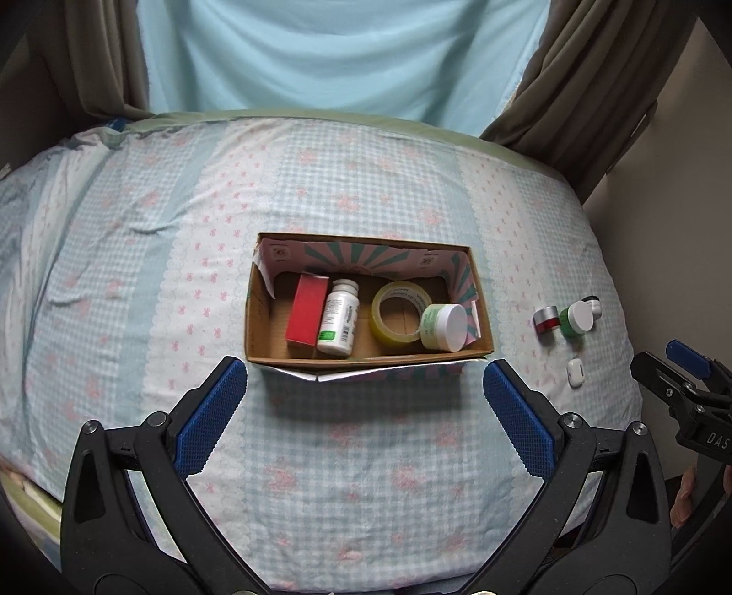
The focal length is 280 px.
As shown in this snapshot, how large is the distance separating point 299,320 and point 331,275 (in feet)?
0.344

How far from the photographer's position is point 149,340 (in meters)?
0.344

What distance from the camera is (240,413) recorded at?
13.18 inches

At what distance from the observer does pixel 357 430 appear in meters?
0.356

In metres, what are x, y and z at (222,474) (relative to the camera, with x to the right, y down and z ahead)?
(-0.201, 0.271, 0.285)

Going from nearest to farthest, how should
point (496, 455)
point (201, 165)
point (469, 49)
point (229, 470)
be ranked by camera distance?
point (229, 470) < point (496, 455) < point (201, 165) < point (469, 49)

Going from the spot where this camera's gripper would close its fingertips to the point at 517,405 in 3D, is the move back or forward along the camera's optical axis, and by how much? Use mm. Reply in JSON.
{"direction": "back", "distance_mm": 53}

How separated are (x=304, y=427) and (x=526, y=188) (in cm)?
76.6

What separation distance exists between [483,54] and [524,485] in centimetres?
113.5

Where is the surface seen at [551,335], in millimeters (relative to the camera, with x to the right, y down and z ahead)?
(379, 113, 482)

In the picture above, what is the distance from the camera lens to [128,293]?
366mm

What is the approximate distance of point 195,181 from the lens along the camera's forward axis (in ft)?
1.602

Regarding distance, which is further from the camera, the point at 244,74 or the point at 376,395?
the point at 244,74

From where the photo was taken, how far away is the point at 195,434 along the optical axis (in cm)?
6.5

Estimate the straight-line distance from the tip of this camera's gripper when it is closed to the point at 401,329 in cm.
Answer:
31.5

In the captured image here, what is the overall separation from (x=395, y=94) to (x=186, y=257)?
821 mm

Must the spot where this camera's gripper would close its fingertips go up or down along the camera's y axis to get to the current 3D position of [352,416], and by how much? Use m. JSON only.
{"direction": "down", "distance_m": 0.157}

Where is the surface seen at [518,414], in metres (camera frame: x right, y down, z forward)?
(0.051, 0.045, 0.076)

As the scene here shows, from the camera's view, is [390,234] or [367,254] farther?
[390,234]

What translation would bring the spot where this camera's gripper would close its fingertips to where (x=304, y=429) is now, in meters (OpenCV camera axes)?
(-0.085, 0.170, 0.213)

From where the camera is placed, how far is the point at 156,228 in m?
0.424

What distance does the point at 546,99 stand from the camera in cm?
56.7

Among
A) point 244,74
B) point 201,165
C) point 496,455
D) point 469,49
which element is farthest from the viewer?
point 244,74

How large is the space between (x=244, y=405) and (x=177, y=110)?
1086 mm

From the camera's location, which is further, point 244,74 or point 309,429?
point 244,74

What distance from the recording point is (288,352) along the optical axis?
387 millimetres

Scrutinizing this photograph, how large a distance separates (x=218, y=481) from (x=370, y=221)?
50.5cm
